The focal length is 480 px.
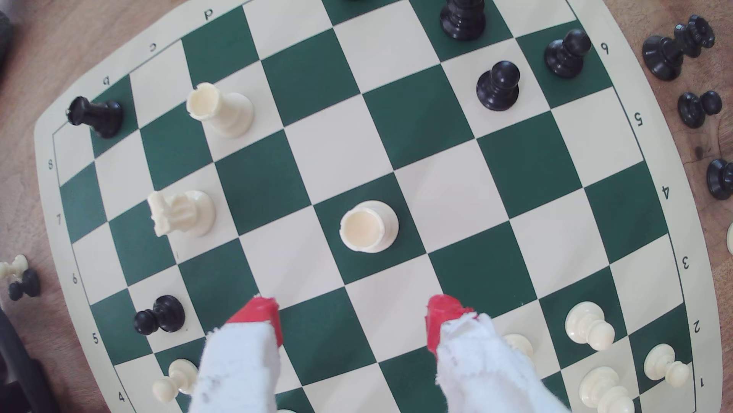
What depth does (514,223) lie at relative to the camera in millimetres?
192

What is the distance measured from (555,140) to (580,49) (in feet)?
0.144

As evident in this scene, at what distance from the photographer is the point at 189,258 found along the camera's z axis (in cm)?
20.5

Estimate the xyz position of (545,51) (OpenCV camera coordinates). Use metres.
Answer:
(0.072, -0.074, 0.189)

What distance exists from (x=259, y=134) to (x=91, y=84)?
0.403 ft

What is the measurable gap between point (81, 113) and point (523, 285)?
0.225 meters

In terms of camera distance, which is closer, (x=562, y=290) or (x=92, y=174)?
(x=562, y=290)

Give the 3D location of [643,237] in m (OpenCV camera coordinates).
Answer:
(0.119, 0.010, 0.187)

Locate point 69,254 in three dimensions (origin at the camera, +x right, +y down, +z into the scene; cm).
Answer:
(-18.4, 2.3, 21.2)

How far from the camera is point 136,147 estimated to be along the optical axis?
20.8cm

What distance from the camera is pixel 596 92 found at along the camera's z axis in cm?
18.9

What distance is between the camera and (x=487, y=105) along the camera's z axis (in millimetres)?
191

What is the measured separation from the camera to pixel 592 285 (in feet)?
0.620

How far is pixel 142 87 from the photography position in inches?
8.22

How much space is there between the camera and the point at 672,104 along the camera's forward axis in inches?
7.33

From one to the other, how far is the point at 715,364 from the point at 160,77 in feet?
1.111

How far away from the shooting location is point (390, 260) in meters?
0.197

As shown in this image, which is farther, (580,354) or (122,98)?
(122,98)

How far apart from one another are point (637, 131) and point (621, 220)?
43 mm

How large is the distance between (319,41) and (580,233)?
145 mm

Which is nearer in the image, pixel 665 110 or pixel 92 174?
pixel 665 110
